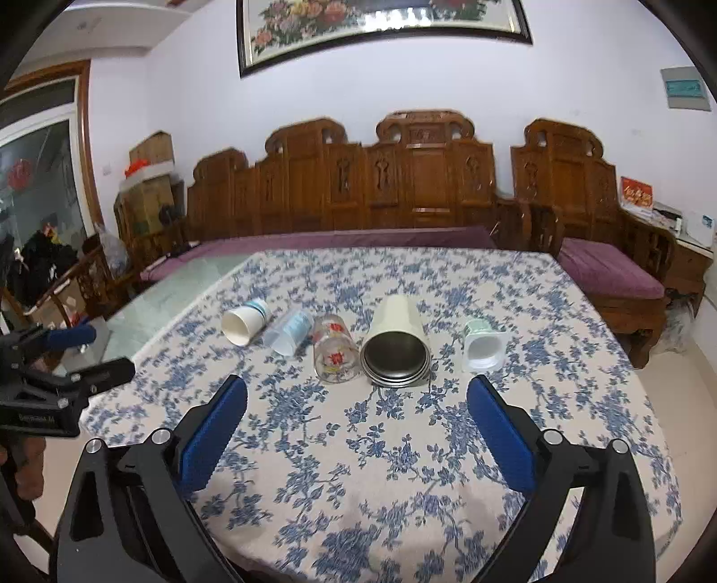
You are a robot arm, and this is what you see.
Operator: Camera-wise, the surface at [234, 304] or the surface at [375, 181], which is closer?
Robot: the surface at [234, 304]
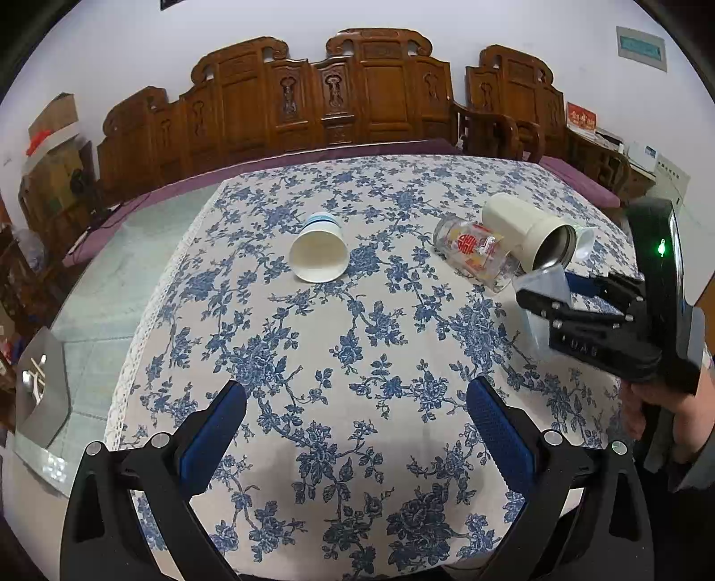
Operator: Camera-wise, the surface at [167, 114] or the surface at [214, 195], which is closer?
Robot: the surface at [214, 195]
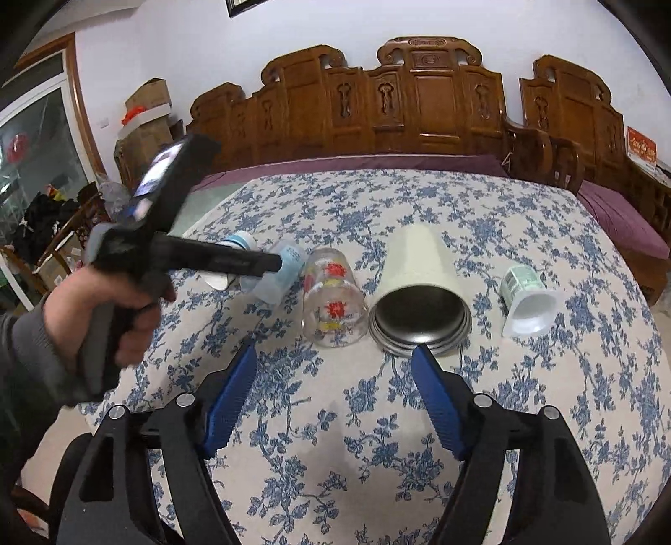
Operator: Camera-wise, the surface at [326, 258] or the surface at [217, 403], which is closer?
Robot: the surface at [217, 403]
